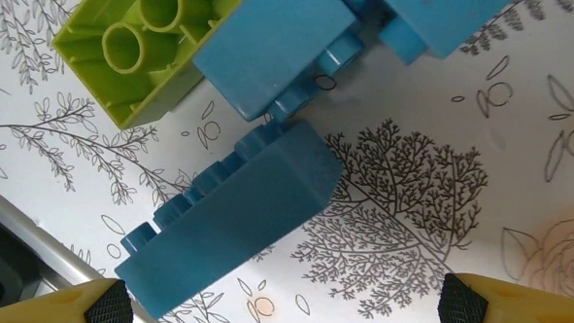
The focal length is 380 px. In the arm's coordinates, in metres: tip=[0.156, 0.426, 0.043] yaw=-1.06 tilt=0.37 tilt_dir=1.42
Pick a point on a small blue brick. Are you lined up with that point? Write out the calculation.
Small blue brick: pixel (261, 52)
Where the gripper would land: (311, 240)
Offset right in the picture ≈ -0.004 m
Offset up in the picture ≈ 0.057 m
Picture right, in the arm's axes = (cos(yaw), sin(yaw)) = (cos(-1.06), sin(-1.06)) = (0.489, -0.872)
Picture up, in the arm's axes = (-sin(yaw), cos(yaw)) = (0.872, 0.489)
Move = offset right × picture right + offset up × picture up = -0.004 × (0.489, -0.872) + 0.057 × (0.872, 0.489) = (0.048, 0.031) m
New position = tip + move = (0.156, 0.426) + (0.048, 0.031) = (0.204, 0.457) m
Distance to move = √(0.048² + 0.031²) = 0.057 m
Lined up (within 0.02 m)? 0.057 ≥ 0.02, so no
